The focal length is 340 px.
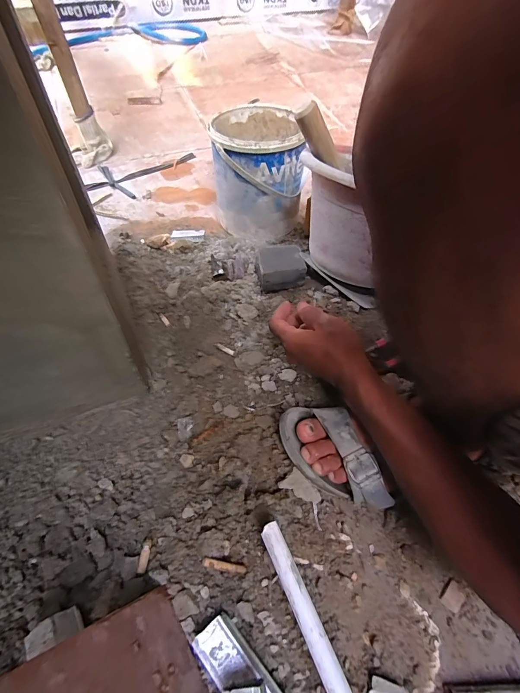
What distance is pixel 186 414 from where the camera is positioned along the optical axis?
0.450 meters

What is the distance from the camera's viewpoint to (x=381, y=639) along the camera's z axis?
1.031 ft

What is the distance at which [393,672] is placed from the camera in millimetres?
302

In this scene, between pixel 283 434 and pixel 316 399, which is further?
pixel 316 399

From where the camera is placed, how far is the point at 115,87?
41.86 inches

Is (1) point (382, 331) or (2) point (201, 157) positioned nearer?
(1) point (382, 331)

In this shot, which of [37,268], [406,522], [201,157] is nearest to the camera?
[37,268]

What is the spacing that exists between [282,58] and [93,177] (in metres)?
0.884

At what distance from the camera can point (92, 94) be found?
1026 mm

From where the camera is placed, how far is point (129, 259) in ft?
2.184

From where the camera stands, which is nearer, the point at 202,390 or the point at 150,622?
the point at 150,622

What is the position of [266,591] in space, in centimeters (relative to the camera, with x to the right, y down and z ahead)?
(0.6, 22.5, 31.2)

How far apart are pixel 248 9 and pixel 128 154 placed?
1.006 meters

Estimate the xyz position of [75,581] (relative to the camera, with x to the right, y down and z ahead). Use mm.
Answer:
(-176, 224, 324)

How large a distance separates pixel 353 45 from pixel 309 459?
64.08 inches

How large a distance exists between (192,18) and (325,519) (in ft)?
5.742

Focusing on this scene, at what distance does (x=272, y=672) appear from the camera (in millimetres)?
285

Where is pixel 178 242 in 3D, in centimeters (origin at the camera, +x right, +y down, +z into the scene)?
(-16.3, -20.8, 68.2)

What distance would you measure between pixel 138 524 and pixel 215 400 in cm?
16.5

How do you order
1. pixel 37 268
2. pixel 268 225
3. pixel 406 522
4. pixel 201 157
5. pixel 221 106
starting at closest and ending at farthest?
pixel 37 268, pixel 406 522, pixel 268 225, pixel 201 157, pixel 221 106

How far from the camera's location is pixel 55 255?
0.253 m

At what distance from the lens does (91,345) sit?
34.7 centimetres

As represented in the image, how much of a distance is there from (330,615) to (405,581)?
0.095 meters
